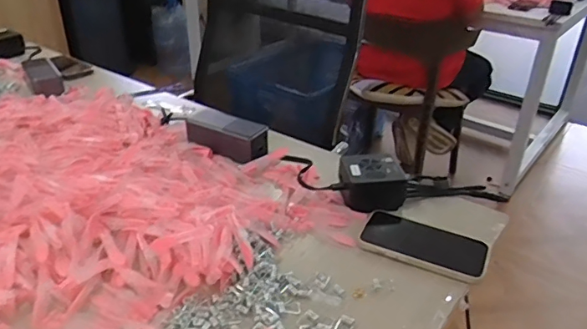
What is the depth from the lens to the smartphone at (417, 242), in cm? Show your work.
Opposite edges: (363, 228), (486, 267)
Physical span across the view ≈ 15.6 cm
Span in pixels = sqrt((486 - 363)^2 + (267 - 228)^2) = 129 px
Focal length ≈ 500 px
Distance = focal length * physical span / span in pixels = 500 * 15.6 / 129 = 60.5 cm
